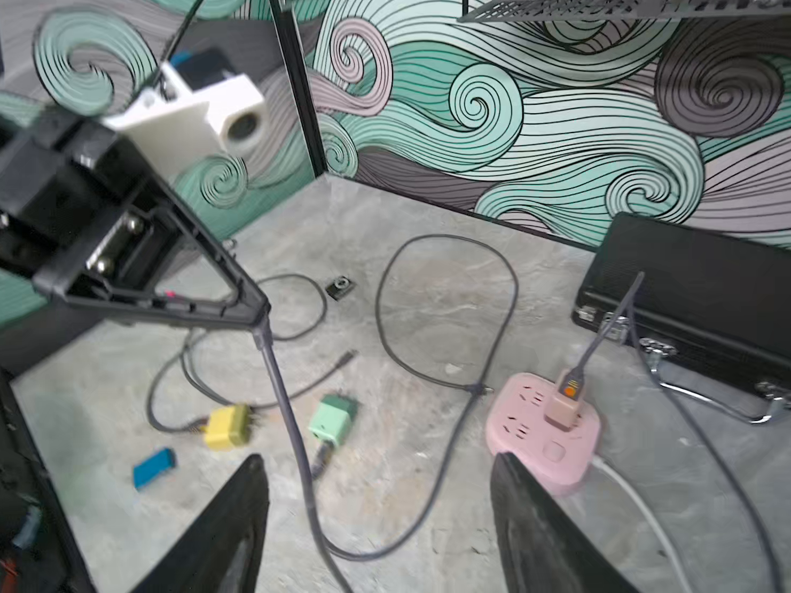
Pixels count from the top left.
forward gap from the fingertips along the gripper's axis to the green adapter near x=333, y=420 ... 23.5cm
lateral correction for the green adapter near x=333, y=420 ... left
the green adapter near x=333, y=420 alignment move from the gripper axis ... 4.8cm to the left and 24.3cm down
